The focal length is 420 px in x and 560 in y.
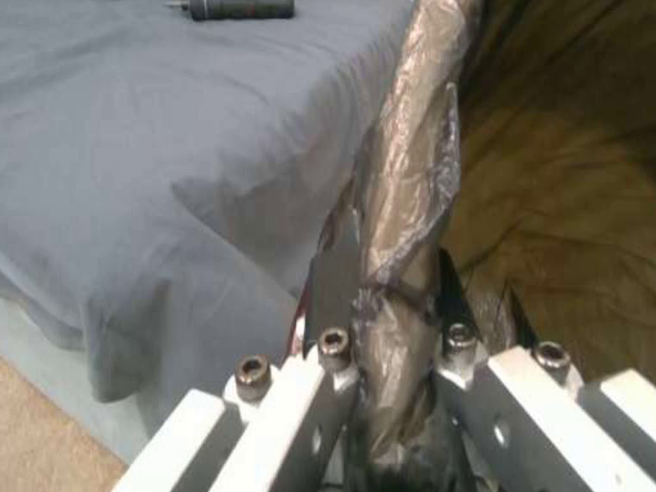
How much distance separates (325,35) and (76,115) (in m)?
0.343

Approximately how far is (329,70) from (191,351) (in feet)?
1.051

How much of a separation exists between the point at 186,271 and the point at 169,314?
28 millimetres

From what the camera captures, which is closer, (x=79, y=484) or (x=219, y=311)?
(x=219, y=311)

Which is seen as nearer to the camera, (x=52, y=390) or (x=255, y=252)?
(x=255, y=252)

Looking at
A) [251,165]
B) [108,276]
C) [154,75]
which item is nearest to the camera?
[108,276]

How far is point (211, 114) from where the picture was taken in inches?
17.08

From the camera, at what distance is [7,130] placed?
39.7 cm

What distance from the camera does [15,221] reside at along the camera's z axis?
1.081ft

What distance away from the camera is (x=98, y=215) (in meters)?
0.325

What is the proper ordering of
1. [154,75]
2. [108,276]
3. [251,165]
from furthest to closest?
[154,75], [251,165], [108,276]

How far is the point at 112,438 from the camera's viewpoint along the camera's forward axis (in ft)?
1.611

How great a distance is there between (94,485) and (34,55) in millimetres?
396

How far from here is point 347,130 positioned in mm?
567

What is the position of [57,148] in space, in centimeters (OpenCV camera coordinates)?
(-24.0, -6.5, 37.9)

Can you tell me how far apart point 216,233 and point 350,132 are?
0.888 ft

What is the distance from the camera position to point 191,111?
0.434m

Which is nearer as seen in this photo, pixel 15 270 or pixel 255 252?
pixel 15 270

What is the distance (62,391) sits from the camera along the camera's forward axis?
1.664ft

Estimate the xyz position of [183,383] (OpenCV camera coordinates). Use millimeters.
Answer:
(-120, 86, 360)

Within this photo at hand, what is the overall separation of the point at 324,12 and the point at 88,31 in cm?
35.1

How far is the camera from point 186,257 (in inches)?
13.15

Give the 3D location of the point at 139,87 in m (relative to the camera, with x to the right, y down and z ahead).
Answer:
(-0.209, -0.133, 0.473)
